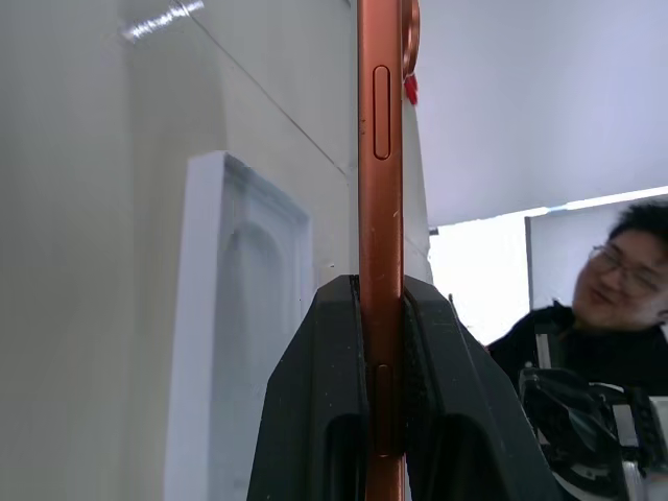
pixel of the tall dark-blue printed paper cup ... not in this picture
